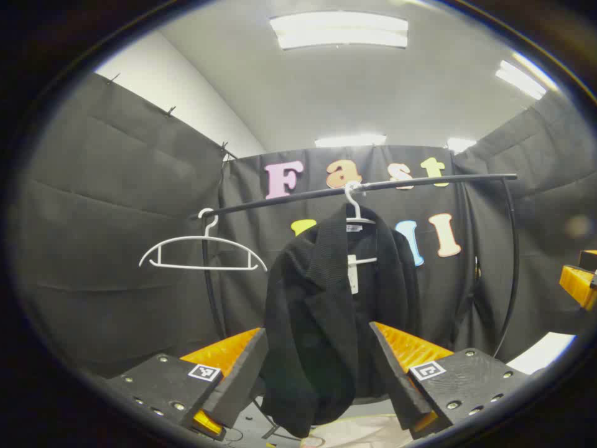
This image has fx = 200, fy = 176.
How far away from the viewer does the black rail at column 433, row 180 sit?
398mm

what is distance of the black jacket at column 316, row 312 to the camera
308mm

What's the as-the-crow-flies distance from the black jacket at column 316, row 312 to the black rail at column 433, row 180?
429mm

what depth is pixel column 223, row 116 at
1719mm

